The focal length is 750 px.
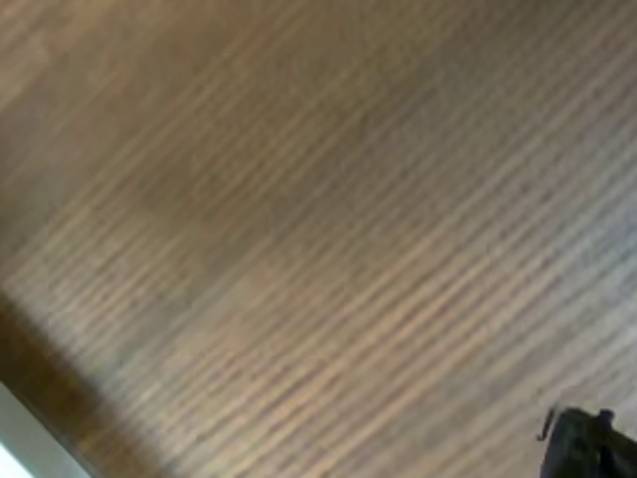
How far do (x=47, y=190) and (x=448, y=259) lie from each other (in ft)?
0.269

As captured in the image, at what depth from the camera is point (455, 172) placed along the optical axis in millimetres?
155

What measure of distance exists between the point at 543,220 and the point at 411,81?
38mm

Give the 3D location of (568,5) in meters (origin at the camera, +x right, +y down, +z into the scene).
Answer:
(0.048, -0.046, 0.152)

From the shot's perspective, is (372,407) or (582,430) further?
(372,407)

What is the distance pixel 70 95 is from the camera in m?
0.142

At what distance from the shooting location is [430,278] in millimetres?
158

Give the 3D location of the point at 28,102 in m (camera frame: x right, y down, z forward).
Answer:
(-0.058, -0.027, 0.142)

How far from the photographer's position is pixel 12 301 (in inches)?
5.80

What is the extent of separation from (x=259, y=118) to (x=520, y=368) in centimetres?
7.3

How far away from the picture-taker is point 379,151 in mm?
152

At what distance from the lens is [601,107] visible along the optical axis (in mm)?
156

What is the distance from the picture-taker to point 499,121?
0.154 metres

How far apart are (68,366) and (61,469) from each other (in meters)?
0.020

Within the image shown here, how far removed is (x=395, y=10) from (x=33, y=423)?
109 mm

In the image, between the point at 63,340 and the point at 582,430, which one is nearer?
the point at 582,430

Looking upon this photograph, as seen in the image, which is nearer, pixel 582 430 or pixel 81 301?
pixel 582 430

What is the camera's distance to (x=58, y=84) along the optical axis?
0.142m

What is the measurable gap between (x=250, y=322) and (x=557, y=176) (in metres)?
0.067

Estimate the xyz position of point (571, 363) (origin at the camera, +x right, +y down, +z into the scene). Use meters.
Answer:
(0.050, 0.025, 0.165)

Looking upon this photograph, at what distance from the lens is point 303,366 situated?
158 mm
